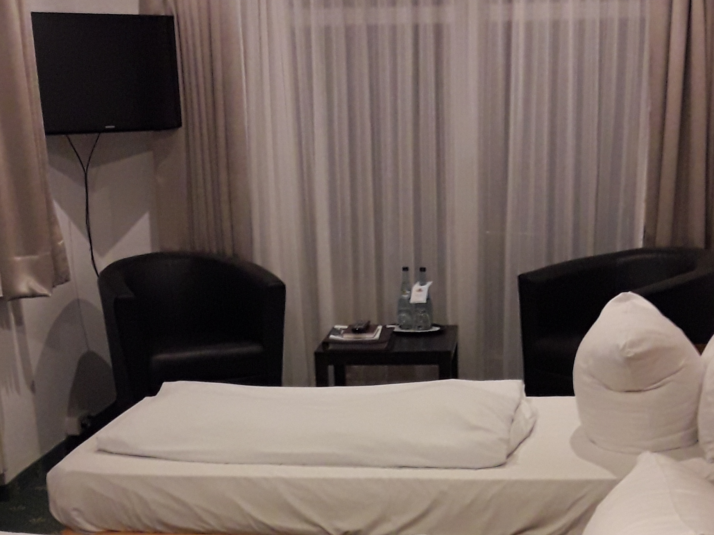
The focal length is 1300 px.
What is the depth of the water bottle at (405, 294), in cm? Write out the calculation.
Edge pixels: (404, 265), (404, 330)
Real size ≈ 28.1 cm
Apparent size = 330 - 265 = 65 px
Distance from the camera = focal length * real size / apparent size = 1300 * 28.1 / 65 = 562.0 cm
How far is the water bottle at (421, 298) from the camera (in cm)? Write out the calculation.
Edge pixels: (420, 266), (421, 330)
Real size ≈ 27.5 cm
Apparent size = sqrt((421 - 420)^2 + (330 - 266)^2) = 64 px
Distance from the camera = focal length * real size / apparent size = 1300 * 27.5 / 64 = 558.6 cm
